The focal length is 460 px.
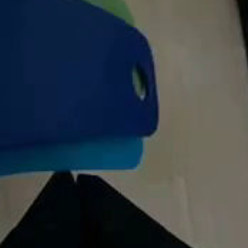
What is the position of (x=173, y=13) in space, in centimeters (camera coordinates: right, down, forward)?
(2.2, -5.3, 22.6)

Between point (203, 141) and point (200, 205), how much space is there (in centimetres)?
3.0

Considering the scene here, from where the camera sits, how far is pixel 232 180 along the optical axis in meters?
0.239

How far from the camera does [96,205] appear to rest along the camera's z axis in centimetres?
8.5

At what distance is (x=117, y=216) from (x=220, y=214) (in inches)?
6.22

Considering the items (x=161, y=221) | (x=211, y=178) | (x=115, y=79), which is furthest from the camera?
(x=211, y=178)

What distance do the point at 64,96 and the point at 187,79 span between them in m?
0.131

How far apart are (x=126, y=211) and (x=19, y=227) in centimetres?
2.0

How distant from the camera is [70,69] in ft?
0.343

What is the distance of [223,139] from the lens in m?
0.238

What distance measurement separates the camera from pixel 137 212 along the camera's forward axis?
83mm

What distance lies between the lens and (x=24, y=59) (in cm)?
9.4

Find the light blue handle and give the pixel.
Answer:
(108,154)

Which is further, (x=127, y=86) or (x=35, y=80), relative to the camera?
(x=127, y=86)

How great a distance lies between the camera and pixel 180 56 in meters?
0.226

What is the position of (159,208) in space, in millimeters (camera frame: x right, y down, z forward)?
(14, 37, 206)

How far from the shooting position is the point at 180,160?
21.8 centimetres

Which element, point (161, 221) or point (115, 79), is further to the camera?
point (161, 221)
